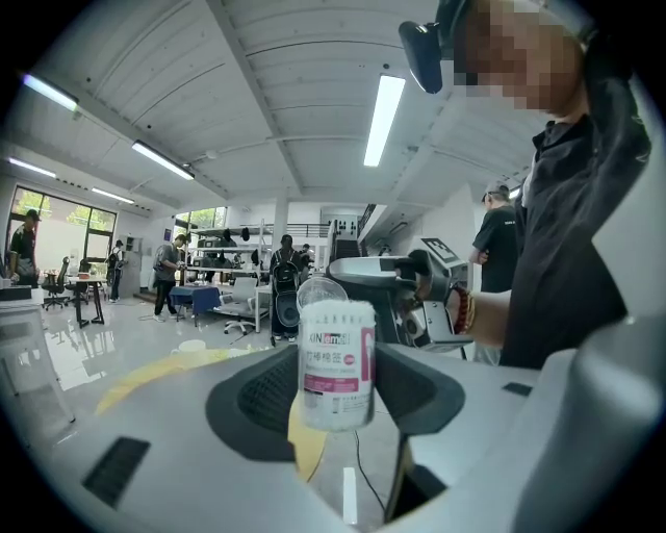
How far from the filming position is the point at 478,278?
2186mm

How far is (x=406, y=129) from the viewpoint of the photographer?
1498mm

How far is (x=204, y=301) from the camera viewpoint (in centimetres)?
223.5

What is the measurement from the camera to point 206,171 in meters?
2.26

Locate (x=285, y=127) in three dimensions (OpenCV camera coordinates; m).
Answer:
(-0.615, -1.824, 1.584)

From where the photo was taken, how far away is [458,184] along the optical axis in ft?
7.88

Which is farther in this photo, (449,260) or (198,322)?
(198,322)

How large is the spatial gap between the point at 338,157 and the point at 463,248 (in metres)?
2.83

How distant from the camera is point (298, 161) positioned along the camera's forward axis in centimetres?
233.3

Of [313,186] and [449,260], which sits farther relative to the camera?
[313,186]

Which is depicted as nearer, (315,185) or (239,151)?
(239,151)

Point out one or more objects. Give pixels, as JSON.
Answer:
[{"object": "pink label", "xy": [337, 362]}, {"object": "lid", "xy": [318, 294]}]

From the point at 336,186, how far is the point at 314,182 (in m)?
0.48

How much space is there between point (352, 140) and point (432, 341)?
8.229 feet

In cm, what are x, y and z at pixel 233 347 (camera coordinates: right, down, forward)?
(-131.5, 104.5, 174.6)

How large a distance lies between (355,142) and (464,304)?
8.164 feet

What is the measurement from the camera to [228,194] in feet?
10.65

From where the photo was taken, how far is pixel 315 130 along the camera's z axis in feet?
5.47
